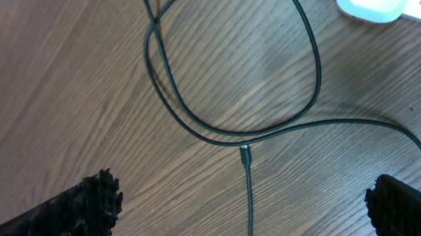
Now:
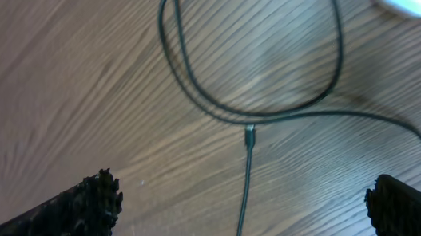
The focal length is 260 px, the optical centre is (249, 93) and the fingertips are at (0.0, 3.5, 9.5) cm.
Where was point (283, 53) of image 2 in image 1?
[264, 71]
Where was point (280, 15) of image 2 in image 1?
[256, 36]
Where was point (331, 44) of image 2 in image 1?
[308, 56]
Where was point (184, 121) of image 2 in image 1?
[182, 148]
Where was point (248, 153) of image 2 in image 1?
[246, 171]
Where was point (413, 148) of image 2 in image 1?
[404, 146]
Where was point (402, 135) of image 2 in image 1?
[391, 135]
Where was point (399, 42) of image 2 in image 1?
[372, 46]
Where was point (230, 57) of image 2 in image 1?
[215, 81]
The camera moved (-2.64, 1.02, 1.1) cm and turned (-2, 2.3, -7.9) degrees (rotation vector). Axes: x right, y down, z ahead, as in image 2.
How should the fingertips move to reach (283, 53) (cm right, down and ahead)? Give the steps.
Match in image 1: (264, 71)
Lens distortion: small
With the camera's turn undone = (264, 71) rotated by (2, -2.3, 7.9) degrees = (257, 63)
Disparity in x = 257 - 283 = -26 px
Pixels from centre = 257 - 249 = 8 px
Depth = (focal length * move right - pixels from centre * move ahead) / disparity = (260 * (-2.64) - 8 * 1.1) / (-26) = (-686.4 - 8.8) / (-26) = -695.2 / (-26) = 26.7 cm
Right of the camera = (x - centre x) * depth / focal length = (283 - 249) * 26.7 / 260 = 3.5 cm
Down from the camera = (y - centre y) * depth / focal length = (53 - 93) * 26.7 / 260 = -4.1 cm
Offset = (right, down, depth) - fingertips = (3.5, -4.1, 26.7) - (0.0, 3.5, 9.5) = (3.5, -7.6, 17.2) cm
Would the fingertips close on that exact spot? no
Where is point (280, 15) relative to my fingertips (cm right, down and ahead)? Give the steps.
Match in image 1: (256, 36)
Lens distortion: small
With the camera's turn undone = (256, 36) rotated by (2, -2.3, 7.9) degrees = (254, 27)
Disparity in x = 254 - 280 = -26 px
Pixels from centre = 254 - 249 = 5 px
Depth = (focal length * move right - pixels from centre * move ahead) / disparity = (260 * (-2.64) - 5 * 1.1) / (-26) = (-686.4 - 5.5) / (-26) = -691.9 / (-26) = 26.6 cm
Right of the camera = (x - centre x) * depth / focal length = (280 - 249) * 26.6 / 260 = 3.2 cm
Down from the camera = (y - centre y) * depth / focal length = (15 - 93) * 26.6 / 260 = -8.0 cm
Offset = (right, down, depth) - fingertips = (3.2, -8.0, 26.6) - (0.0, 3.5, 9.5) = (3.2, -11.5, 17.1) cm
Would the fingertips close on that exact spot? no
